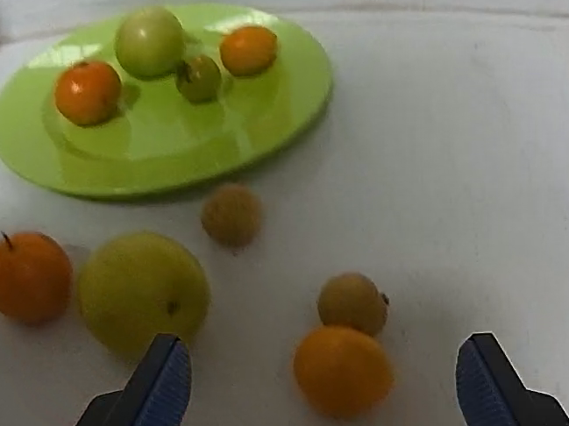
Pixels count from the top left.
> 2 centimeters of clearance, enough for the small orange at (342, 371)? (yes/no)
no
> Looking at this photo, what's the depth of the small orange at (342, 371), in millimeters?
177 millimeters
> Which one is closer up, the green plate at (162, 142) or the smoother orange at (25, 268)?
the smoother orange
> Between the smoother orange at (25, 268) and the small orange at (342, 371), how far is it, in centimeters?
13.3 centimeters
